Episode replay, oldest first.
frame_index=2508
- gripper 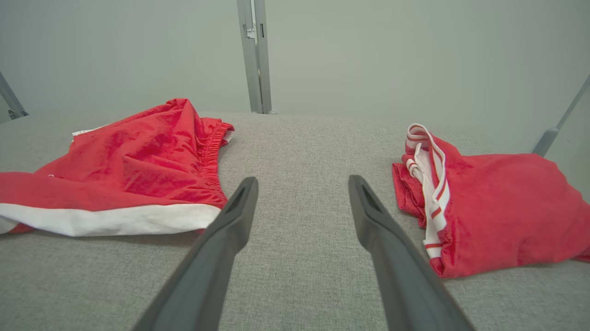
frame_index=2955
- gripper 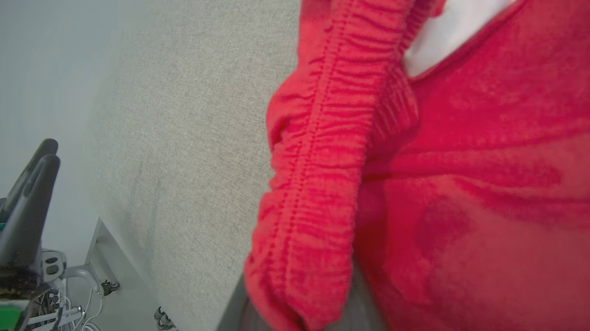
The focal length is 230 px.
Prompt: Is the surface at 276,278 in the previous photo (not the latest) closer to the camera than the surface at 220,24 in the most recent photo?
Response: Yes.

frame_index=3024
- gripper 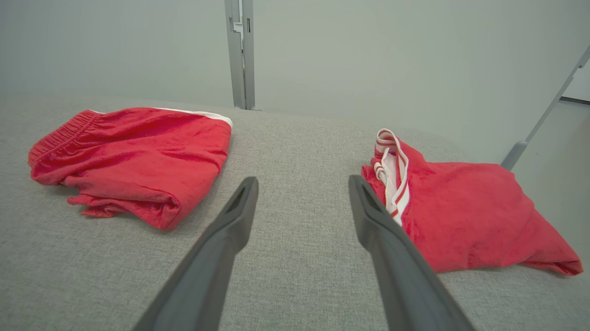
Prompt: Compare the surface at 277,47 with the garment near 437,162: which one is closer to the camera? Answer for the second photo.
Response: garment near 437,162

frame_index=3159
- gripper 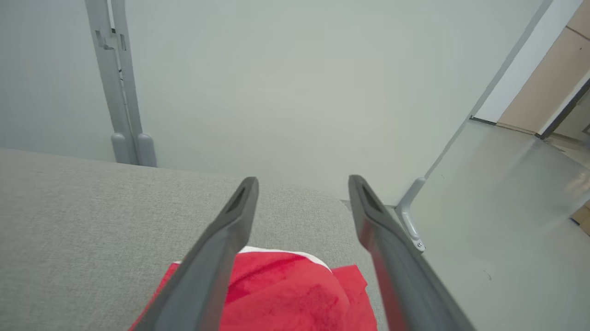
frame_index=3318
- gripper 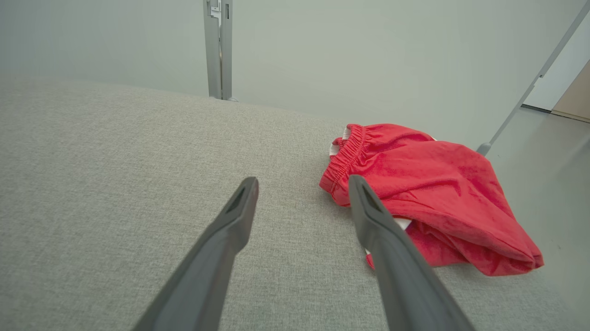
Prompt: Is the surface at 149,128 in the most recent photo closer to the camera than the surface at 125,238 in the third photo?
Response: No.

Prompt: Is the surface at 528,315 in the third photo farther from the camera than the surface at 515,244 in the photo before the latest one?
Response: No.

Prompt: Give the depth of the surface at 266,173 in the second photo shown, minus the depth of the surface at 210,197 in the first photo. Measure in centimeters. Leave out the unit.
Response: -5

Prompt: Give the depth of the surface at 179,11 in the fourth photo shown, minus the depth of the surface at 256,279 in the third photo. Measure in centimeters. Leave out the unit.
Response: 30

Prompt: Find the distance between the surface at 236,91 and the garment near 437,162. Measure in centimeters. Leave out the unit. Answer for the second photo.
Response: 15

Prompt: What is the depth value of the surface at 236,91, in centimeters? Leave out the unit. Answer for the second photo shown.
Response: 18

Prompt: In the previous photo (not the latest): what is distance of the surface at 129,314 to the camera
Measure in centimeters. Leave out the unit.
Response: 21

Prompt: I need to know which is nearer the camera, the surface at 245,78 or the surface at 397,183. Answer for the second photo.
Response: surface at 397,183

